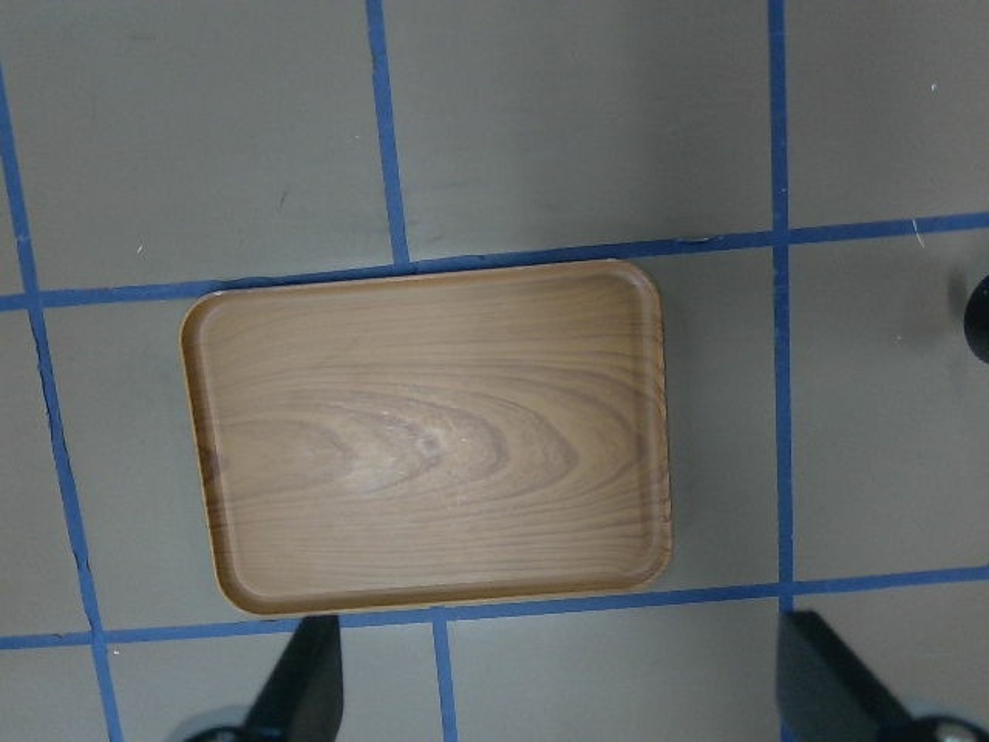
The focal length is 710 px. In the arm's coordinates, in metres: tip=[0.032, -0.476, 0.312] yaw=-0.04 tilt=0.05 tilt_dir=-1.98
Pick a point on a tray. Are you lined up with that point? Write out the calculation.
Tray: pixel (448, 436)
Going straight down, the gripper lands at: (526, 387)
Error right in the picture ≈ -0.053 m
Error up in the picture ≈ -0.033 m
Picture right, in the arm's axes = (cos(yaw), sin(yaw)) = (cos(-0.04), sin(-0.04)) = (0.999, -0.040)
Picture up, in the arm's axes = (-sin(yaw), cos(yaw)) = (0.040, 0.999)
Move = error right * picture right + error up * picture up = -0.053 * (0.999, -0.040) + (-0.033) * (0.040, 0.999) = (-0.054, -0.031) m
Target = tip + move = (0.032, -0.476) + (-0.054, -0.031) = (-0.022, -0.507) m
Length of the move = sqrt((-0.054)^2 + (-0.031)^2) = 0.062 m
Lined up (within 0.02 m)? 0.062 >= 0.02, so no
